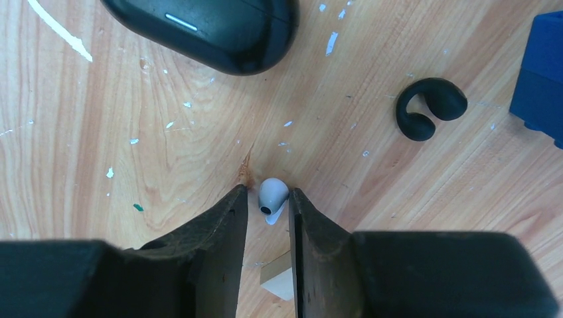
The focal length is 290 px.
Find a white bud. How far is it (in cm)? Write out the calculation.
Location: (273, 195)
Endpoints: (264, 214), (279, 179)
Size in pixels = √((279 - 264)² + (214 - 179)²) = 38 px
Physical size ≈ 2.0 cm
Distance from the camera = focal length × physical size / size in pixels = 290 × 2.0 / 38 = 15.3 cm
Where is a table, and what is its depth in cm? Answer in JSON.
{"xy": [100, 139], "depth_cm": 13.7}
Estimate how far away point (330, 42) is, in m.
0.110
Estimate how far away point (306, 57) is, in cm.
11.3
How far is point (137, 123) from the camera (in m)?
0.131
